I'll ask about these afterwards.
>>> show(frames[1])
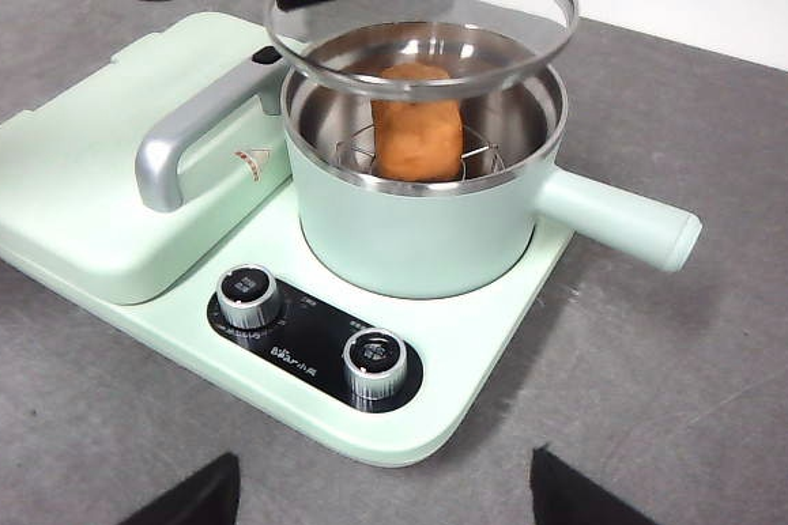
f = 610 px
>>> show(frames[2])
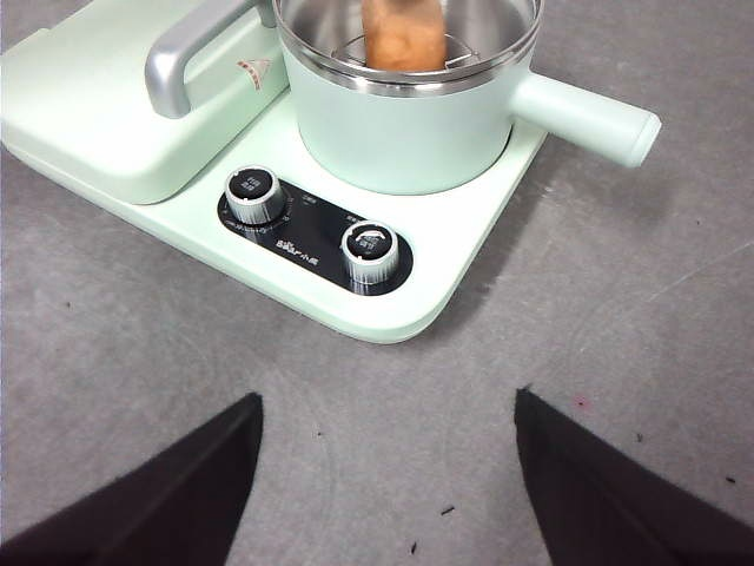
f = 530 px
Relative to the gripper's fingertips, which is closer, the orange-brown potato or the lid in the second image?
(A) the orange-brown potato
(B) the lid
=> (A) the orange-brown potato
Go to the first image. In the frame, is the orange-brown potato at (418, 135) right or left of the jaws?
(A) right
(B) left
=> (A) right
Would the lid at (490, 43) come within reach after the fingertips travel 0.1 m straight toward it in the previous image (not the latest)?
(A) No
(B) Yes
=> (A) No
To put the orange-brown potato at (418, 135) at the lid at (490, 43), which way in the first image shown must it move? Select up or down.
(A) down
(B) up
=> (B) up
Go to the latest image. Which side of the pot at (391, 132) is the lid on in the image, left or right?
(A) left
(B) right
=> (A) left
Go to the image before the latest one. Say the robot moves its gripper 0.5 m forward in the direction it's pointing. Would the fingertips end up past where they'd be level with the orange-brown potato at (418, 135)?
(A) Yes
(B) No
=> (A) Yes
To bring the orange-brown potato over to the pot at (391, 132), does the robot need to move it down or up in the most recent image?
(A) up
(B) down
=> (B) down
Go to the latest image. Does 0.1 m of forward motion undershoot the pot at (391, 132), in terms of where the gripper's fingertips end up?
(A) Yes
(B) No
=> (A) Yes
